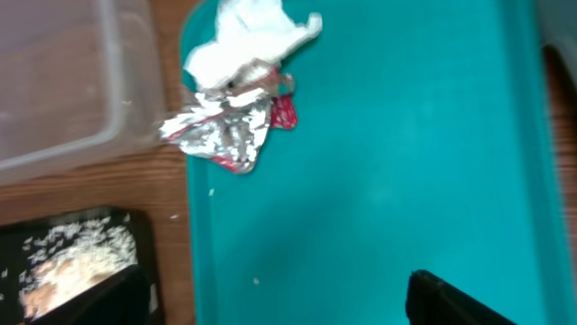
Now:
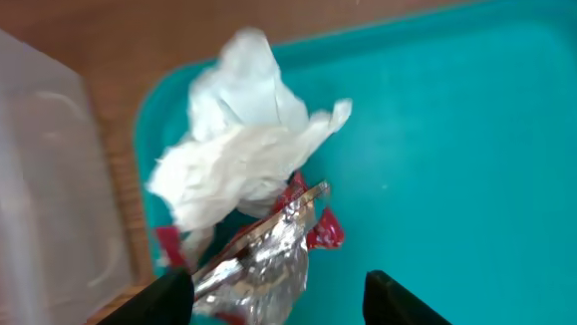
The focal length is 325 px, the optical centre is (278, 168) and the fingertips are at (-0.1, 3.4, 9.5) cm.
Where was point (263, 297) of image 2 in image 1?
[238, 144]
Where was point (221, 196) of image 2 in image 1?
[227, 71]
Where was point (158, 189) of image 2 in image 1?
[191, 68]
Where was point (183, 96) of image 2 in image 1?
[214, 14]
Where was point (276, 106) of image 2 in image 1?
[274, 21]
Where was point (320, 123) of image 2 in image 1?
[299, 28]
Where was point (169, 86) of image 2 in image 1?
[206, 6]
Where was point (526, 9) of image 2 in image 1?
out of view
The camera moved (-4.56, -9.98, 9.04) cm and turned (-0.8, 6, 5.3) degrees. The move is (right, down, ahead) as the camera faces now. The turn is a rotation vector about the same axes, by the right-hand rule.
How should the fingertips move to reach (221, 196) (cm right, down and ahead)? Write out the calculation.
Same point in image 1: (227, 71)
Lens distortion: small
Corrected for the turn = (227, 71) rotated by (0.8, -6, -5.3) degrees = (182, 71)
Disparity in y = 71 - 196 = -125 px
Pixels from centre = 71 - 168 = -97 px
Depth = (focal length · move down - pixels from centre · move ahead) / disparity = (325 · (-9.98) - (-97) · 9.04) / (-125) = (-3243.5 - (-876.88)) / (-125) = -2366.62 / (-125) = 18.9 cm
Right of the camera = (x - centre x) · depth / focal length = (221 - 278) · 18.9 / 325 = -3.3 cm
Down from the camera = (y - centre y) · depth / focal length = (196 - 168) · 18.9 / 325 = 1.6 cm
Offset = (right, down, depth) - fingertips = (-3.3, 1.6, 18.9) - (-0.1, 3.4, 9.5) = (-3.2, -1.8, 9.4) cm
Is that point where the fingertips would close? no
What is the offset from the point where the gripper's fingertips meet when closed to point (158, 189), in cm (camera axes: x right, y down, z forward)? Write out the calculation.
Same point in image 1: (191, 68)
Lens distortion: small
Corrected for the turn = (191, 68) rotated by (0.8, -6, -5.3) degrees = (143, 70)
Disparity in y = 70 - 189 = -119 px
Pixels from centre = 70 - 168 = -98 px
Depth = (focal length · move down - pixels from centre · move ahead) / disparity = (325 · (-9.98) - (-98) · 9.04) / (-119) = (-3243.5 - (-885.92)) / (-119) = -2357.58 / (-119) = 19.8 cm
Right of the camera = (x - centre x) · depth / focal length = (158 - 278) · 19.8 / 325 = -7.3 cm
Down from the camera = (y - centre y) · depth / focal length = (189 - 168) · 19.8 / 325 = 1.3 cm
Offset = (right, down, depth) - fingertips = (-7.3, 1.3, 19.8) - (-0.1, 3.4, 9.5) = (-7.2, -2.1, 10.3) cm
Is that point where the fingertips would close? no
